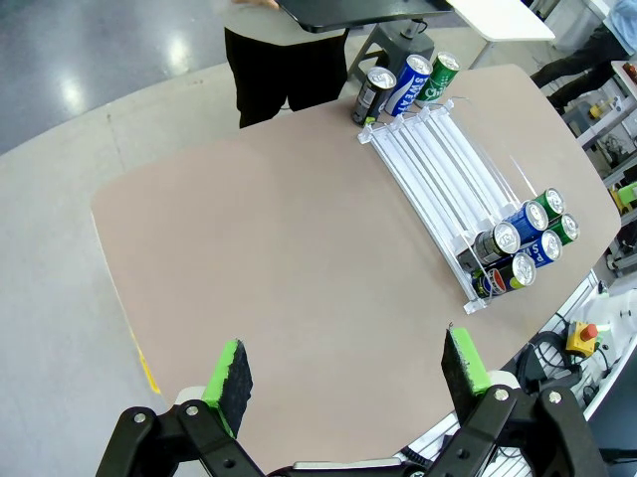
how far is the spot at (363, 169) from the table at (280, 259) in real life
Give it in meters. The direct distance between the table at (280, 259) and the spot at (363, 169) works out to 0.226m.
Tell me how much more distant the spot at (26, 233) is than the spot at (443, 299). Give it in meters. Seen from the camera, the spot at (26, 233) lies further off than the spot at (443, 299) by about 0.639m.
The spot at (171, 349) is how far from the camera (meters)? The camera sees the spot at (171, 349) at a depth of 0.469m.
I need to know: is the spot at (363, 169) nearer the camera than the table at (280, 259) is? No
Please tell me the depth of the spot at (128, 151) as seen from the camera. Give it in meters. The distance from the camera to the spot at (128, 151) comes out to 1.454m.
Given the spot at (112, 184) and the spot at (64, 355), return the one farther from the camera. For the spot at (112, 184) versus the spot at (64, 355), the deeper object is the spot at (64, 355).
